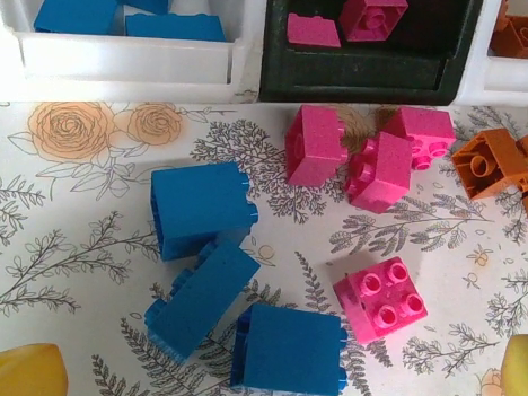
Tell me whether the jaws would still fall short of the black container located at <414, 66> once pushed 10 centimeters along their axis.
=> Yep.
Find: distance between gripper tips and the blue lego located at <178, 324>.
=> 8 centimeters.
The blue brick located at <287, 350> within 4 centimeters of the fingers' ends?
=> Nope.
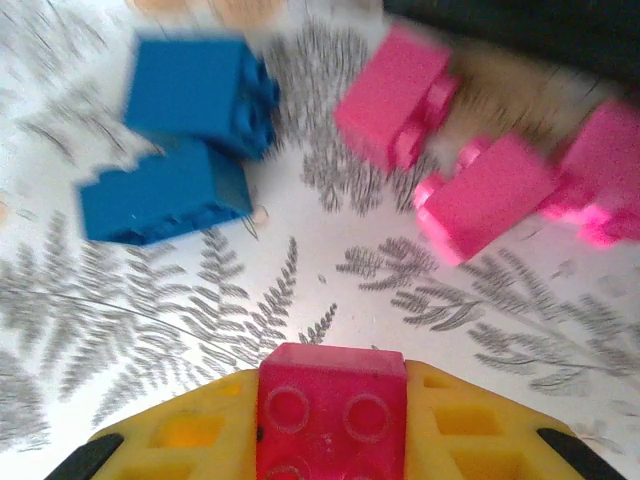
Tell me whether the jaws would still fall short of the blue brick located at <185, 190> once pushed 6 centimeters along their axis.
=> Nope.
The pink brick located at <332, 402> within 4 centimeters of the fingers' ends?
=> Yep.
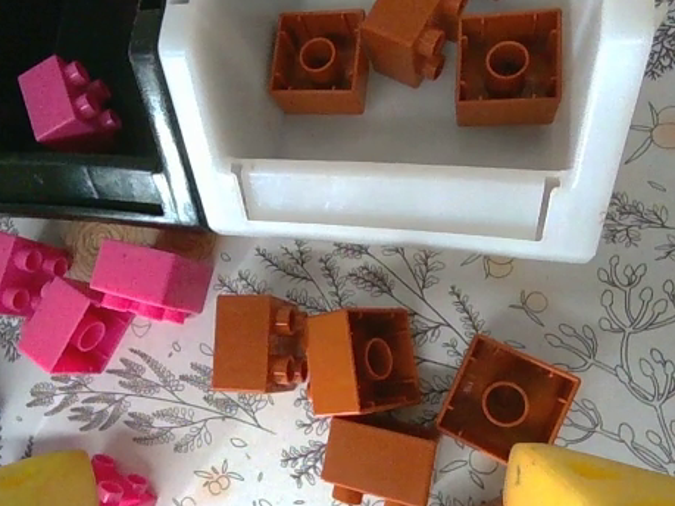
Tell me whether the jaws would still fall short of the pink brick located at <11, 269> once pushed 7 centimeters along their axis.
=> Yep.
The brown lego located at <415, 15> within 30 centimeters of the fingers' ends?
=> Yep.
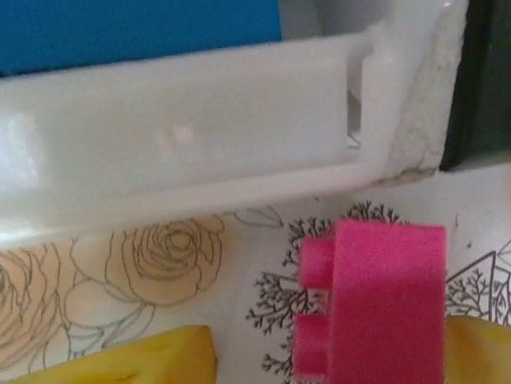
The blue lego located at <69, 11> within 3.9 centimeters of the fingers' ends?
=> Nope.
